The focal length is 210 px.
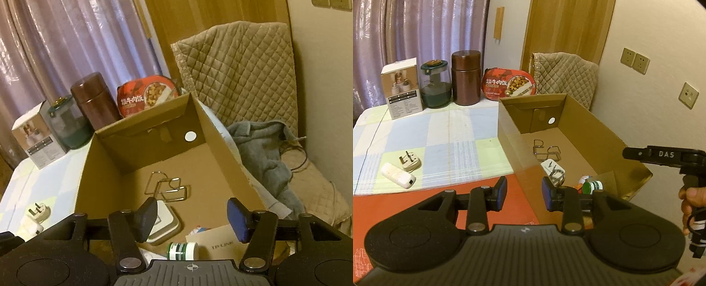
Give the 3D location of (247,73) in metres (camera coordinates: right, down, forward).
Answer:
(0.239, -0.240, 0.669)

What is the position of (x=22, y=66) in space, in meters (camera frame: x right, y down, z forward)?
(-1.215, -0.607, 1.250)

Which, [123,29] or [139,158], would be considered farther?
[123,29]

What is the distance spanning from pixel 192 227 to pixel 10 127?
6.321 ft

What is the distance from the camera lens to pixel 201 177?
407mm

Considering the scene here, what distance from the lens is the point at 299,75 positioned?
75.0 cm

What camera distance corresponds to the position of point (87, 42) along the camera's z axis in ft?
4.21

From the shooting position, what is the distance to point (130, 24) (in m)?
1.29

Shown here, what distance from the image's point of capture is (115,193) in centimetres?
40.2

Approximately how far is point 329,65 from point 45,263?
80.4 cm

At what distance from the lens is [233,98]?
70.1 centimetres

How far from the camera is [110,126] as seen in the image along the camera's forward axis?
0.42 metres

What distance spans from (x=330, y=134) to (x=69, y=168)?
3.097ft

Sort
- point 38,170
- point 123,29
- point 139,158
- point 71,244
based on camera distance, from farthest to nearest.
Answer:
point 123,29 > point 38,170 > point 139,158 > point 71,244

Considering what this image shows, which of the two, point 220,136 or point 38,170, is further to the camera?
point 38,170

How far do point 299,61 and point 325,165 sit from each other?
0.46 m

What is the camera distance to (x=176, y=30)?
619mm

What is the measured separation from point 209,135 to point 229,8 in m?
0.51

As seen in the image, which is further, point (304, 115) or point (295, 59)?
point (304, 115)

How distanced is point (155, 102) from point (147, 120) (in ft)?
0.68

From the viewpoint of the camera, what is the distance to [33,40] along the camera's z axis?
3.774 feet

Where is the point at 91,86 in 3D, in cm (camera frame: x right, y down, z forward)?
(-25.3, -16.7, 58.1)

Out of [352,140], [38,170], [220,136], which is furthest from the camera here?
[38,170]
